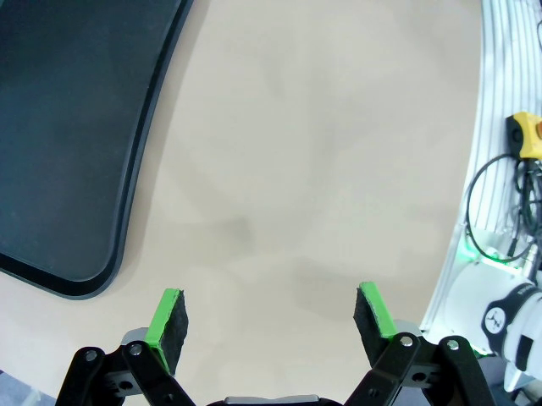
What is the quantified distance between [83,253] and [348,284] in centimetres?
24.7

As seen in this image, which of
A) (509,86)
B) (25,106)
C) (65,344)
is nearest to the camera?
(25,106)

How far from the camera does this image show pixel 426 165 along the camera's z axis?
0.273m

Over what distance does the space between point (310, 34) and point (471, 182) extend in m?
0.368

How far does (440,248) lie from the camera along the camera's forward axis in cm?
28.6

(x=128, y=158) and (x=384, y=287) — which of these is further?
(x=384, y=287)

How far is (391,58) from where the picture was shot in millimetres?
257

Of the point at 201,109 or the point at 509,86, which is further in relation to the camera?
the point at 509,86

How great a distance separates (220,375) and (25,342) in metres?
0.230

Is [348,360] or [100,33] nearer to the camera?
[100,33]

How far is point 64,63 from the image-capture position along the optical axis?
21.8cm

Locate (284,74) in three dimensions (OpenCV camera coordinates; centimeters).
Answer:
(1.3, -11.6, 24.8)

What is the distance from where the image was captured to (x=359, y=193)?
268mm

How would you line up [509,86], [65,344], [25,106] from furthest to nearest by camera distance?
[509,86], [65,344], [25,106]

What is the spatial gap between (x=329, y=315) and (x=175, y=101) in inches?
9.40

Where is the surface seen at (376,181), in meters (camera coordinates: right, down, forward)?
(0.098, -0.025, 0.268)

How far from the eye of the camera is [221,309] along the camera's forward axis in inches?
10.41

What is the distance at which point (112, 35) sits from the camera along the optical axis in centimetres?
22.1

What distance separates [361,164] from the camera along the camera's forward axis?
26.5cm

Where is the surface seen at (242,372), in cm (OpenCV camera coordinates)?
(-2.7, 16.3, 27.5)

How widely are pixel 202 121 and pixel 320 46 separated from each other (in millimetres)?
126

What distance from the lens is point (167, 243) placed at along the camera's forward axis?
0.827 feet

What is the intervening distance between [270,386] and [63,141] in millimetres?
311
